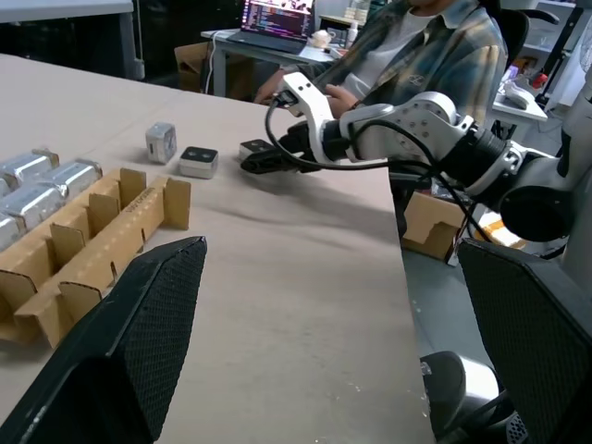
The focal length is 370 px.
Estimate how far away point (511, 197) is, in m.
0.340
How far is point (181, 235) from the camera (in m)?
0.349
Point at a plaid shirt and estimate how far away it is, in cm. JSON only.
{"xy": [455, 59], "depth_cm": 80.7}
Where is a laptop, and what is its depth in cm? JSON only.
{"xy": [272, 25], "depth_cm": 152.7}
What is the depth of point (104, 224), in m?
0.307
